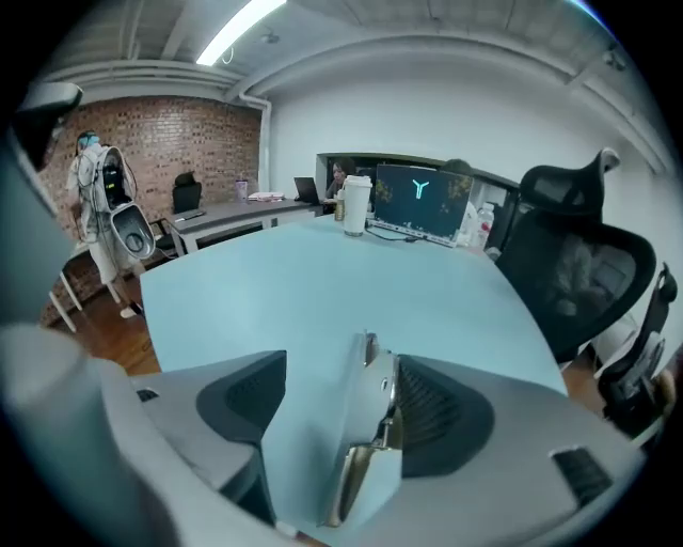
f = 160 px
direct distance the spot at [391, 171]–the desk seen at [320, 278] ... 0.504 m.
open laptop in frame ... Yes.
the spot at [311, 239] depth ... 0.484 m.
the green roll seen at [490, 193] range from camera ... Green roll not visible.
